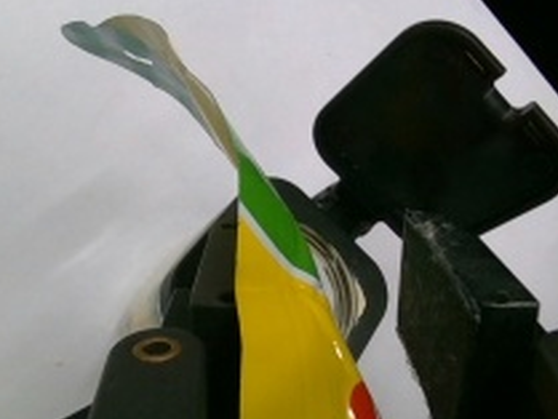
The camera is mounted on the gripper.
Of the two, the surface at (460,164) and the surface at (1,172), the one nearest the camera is the surface at (460,164).
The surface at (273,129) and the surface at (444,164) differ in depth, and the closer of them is the surface at (444,164).
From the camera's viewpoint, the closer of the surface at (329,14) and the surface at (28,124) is the surface at (28,124).
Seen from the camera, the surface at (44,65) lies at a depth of 0.285 metres.
